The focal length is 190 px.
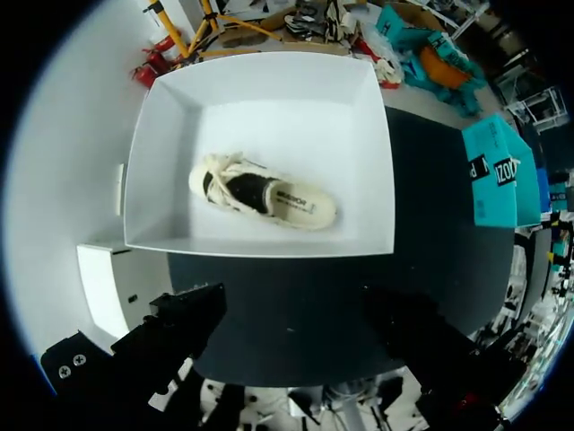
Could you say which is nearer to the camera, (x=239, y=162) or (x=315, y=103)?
(x=239, y=162)

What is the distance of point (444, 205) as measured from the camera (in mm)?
350

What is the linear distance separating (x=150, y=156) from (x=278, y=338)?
434 millimetres

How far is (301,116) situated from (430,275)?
460 millimetres

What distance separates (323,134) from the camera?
1.119 ft

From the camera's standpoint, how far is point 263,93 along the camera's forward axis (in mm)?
317

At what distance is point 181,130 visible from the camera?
1.090ft

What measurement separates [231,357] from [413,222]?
20.29 inches

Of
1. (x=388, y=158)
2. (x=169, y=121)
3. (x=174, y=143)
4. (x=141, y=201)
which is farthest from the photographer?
(x=174, y=143)

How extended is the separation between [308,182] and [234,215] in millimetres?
147

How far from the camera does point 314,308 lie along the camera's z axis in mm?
346

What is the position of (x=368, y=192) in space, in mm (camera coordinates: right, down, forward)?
(121, -45, 286)

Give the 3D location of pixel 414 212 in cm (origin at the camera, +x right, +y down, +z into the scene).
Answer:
(26.3, -1.8, 34.9)

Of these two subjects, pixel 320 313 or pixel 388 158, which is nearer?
pixel 388 158

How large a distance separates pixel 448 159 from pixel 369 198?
12.58 inches

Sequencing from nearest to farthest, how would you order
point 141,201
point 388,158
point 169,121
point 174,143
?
point 388,158
point 141,201
point 169,121
point 174,143

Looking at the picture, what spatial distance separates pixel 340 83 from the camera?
0.272 m

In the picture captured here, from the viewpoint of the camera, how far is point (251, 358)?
34.6cm

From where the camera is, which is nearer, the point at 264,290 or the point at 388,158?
the point at 388,158

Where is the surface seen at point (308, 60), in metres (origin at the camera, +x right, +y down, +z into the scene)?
(0.026, -0.254, 0.221)

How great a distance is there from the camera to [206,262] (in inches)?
13.41

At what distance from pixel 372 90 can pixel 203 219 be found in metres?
0.376

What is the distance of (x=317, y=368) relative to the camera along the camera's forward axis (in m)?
0.349
